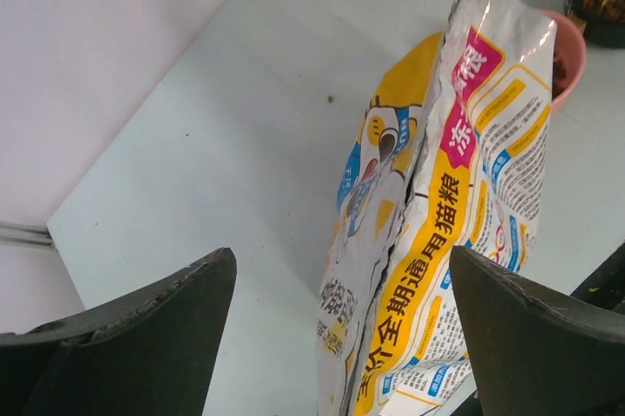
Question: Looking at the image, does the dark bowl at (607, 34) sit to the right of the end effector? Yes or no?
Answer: Yes

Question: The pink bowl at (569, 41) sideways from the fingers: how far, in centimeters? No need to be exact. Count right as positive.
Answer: 23

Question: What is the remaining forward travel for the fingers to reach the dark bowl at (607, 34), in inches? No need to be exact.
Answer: 12

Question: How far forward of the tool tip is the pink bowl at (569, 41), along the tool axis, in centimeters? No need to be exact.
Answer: 30

